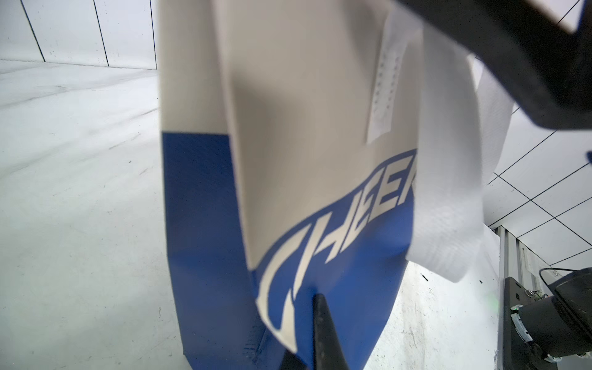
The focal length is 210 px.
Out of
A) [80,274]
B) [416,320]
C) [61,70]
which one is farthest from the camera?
[61,70]

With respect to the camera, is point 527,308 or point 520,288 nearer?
point 527,308

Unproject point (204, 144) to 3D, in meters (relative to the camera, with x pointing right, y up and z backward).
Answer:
(-0.029, 0.011, -0.059)

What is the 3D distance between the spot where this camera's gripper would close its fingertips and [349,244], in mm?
32

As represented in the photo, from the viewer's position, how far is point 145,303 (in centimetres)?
17.4

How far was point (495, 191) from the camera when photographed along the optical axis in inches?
20.85

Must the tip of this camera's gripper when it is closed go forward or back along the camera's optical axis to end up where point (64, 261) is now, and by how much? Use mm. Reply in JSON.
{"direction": "forward", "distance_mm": 76}

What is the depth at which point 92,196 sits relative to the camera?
8.29 inches

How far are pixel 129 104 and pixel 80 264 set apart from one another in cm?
23.6

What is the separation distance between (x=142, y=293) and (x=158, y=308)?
0.062ft

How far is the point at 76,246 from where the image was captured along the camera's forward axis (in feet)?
0.592

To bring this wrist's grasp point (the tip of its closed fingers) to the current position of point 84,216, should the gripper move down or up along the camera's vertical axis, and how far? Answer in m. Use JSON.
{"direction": "up", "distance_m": 0.023}

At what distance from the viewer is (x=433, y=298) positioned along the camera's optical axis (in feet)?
0.986

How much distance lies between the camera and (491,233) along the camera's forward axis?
49.7 centimetres

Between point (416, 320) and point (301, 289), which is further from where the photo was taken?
point (416, 320)

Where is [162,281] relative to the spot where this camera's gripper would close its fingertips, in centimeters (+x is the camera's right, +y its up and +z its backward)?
(-13.2, -3.1, -9.3)

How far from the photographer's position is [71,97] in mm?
278

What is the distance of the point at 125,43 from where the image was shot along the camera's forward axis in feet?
1.253

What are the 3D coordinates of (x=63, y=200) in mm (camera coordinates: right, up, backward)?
(-233, -13, -198)

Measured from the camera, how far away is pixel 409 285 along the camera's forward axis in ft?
0.977

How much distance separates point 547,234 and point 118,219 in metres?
0.812

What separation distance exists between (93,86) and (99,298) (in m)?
0.302

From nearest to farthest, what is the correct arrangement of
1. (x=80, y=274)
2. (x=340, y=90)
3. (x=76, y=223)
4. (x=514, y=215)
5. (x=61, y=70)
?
(x=340, y=90) → (x=80, y=274) → (x=76, y=223) → (x=61, y=70) → (x=514, y=215)

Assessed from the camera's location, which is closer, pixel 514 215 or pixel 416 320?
pixel 416 320

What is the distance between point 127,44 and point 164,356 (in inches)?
19.18

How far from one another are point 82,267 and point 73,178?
98 mm

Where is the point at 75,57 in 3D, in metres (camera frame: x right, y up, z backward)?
(-0.378, 0.196, -0.339)
